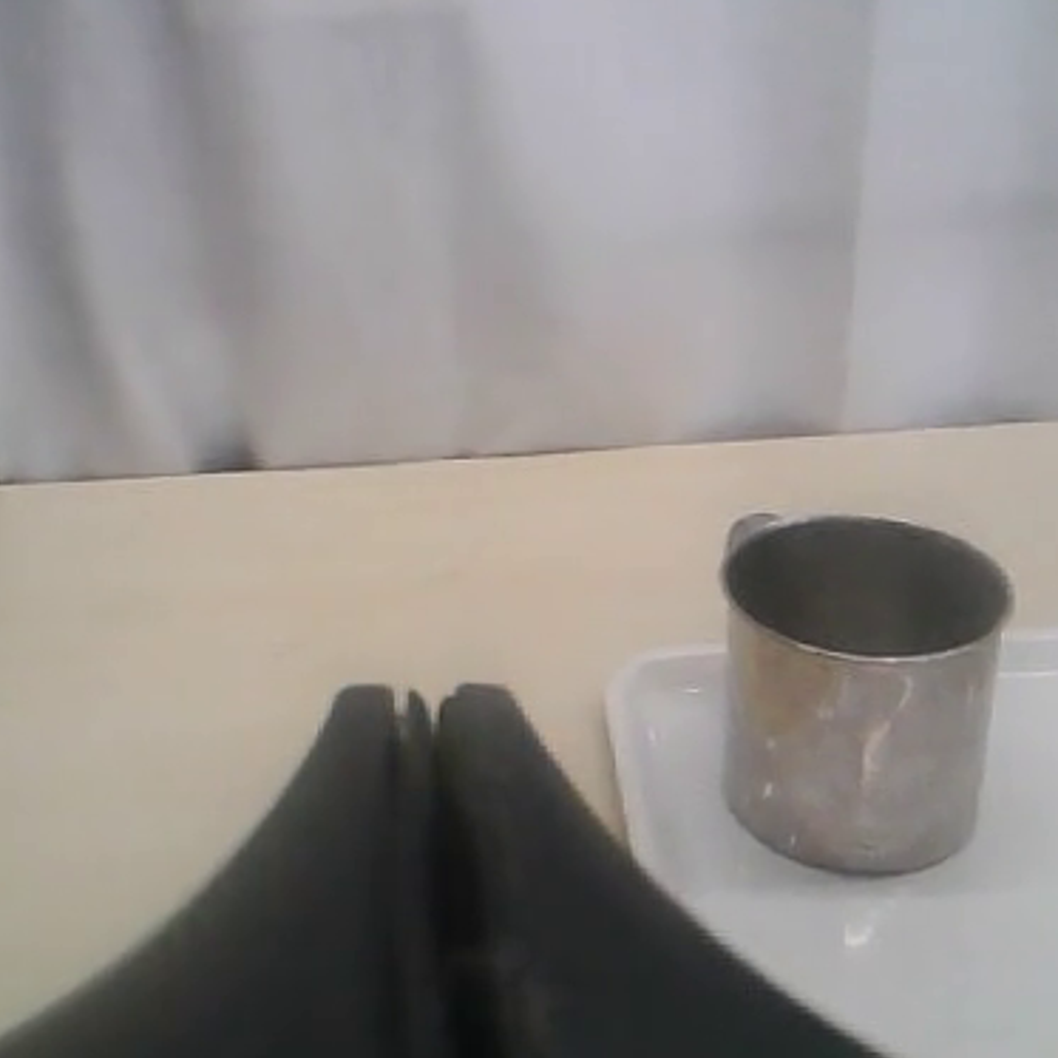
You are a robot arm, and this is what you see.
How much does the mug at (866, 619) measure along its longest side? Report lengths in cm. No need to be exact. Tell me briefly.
Roughly 11 centimetres at its longest.

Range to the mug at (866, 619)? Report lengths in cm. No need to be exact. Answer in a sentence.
I'd say 47 centimetres.

